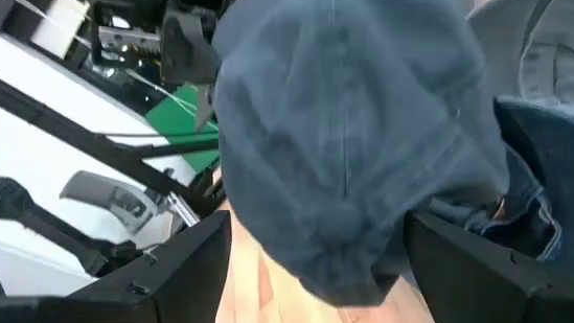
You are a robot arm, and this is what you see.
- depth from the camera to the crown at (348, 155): 0.11 m
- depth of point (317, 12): 0.11 m
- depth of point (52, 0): 3.04 m
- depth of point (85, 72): 3.34 m
